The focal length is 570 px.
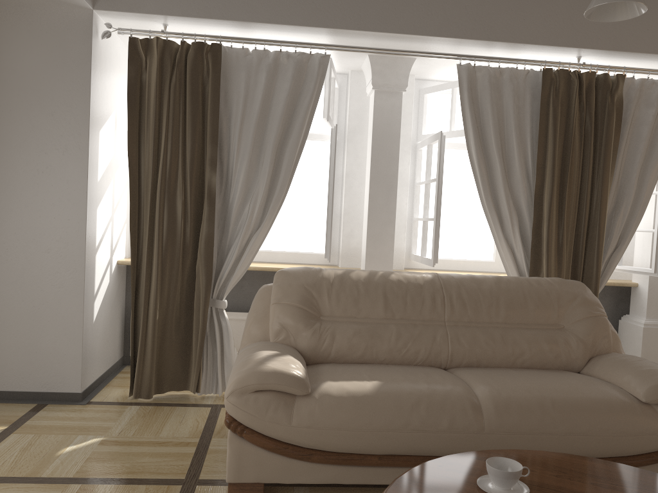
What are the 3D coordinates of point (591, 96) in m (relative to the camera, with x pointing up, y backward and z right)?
(0.97, -3.67, 1.69)

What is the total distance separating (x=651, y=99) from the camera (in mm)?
3760

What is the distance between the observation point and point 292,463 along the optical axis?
2313mm

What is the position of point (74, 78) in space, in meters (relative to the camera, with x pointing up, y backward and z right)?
(0.97, -3.29, -1.47)

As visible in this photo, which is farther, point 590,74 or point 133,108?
point 590,74

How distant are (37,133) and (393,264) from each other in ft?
8.45

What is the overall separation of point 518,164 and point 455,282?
3.64 ft

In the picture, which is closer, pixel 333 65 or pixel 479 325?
pixel 479 325

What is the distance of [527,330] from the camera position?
2.94 metres

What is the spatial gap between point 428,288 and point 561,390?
82 cm

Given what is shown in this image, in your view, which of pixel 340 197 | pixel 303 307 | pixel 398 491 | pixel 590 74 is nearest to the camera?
pixel 398 491

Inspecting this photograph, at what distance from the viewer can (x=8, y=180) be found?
329 cm

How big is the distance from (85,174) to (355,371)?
6.45 feet

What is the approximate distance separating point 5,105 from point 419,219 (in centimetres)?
279

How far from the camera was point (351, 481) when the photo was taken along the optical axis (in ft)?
7.67

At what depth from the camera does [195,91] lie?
3453 mm

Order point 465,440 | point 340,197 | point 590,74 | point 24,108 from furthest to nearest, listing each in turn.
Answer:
1. point 340,197
2. point 590,74
3. point 24,108
4. point 465,440

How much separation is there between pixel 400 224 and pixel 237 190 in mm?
1409

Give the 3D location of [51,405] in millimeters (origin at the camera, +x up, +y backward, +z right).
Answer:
(-927, -3320, -1616)

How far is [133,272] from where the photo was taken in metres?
3.49

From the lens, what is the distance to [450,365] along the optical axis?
288 centimetres

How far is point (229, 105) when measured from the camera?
3554 mm

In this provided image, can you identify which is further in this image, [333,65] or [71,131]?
[333,65]
